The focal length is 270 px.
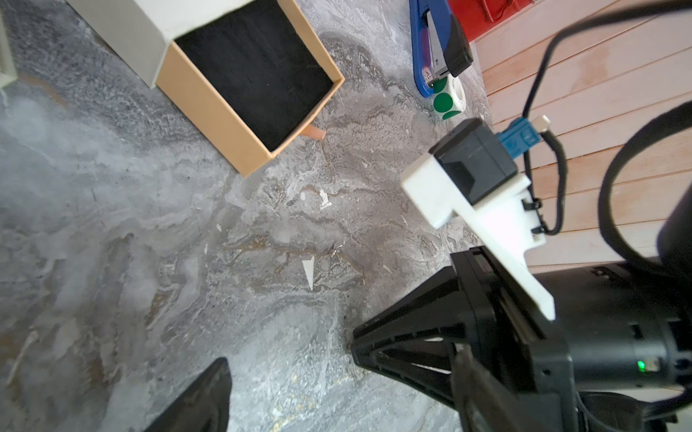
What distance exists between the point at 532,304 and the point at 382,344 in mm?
83

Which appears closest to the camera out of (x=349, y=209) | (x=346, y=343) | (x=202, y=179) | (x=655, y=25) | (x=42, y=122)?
(x=42, y=122)

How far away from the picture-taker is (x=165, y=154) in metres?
0.125

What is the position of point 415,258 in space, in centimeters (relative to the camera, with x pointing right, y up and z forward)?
(6.8, -3.9, 26.5)

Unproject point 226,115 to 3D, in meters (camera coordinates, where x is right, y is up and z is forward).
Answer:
(-0.054, 0.043, 0.120)

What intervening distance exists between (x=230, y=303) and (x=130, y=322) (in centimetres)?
4.0

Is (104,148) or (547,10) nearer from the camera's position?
(104,148)

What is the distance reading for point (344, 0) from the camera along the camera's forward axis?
0.824ft

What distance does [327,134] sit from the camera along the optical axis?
205 mm

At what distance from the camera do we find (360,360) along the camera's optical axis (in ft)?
0.566

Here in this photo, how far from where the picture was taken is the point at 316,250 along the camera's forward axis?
0.590 feet

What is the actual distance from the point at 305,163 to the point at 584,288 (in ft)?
0.569

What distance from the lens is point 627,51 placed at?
1.609ft

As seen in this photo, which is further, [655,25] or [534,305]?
[655,25]

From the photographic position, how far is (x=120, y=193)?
111mm

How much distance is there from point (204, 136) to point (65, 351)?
3.89 inches

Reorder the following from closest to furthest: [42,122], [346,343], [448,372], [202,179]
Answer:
1. [42,122]
2. [202,179]
3. [448,372]
4. [346,343]

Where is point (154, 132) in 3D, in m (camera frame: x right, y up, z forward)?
(-0.090, 0.037, 0.124)

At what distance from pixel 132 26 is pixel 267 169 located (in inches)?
3.26

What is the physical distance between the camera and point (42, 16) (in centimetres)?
10.3

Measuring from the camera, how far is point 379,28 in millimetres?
292

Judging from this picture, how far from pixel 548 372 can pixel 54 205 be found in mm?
197
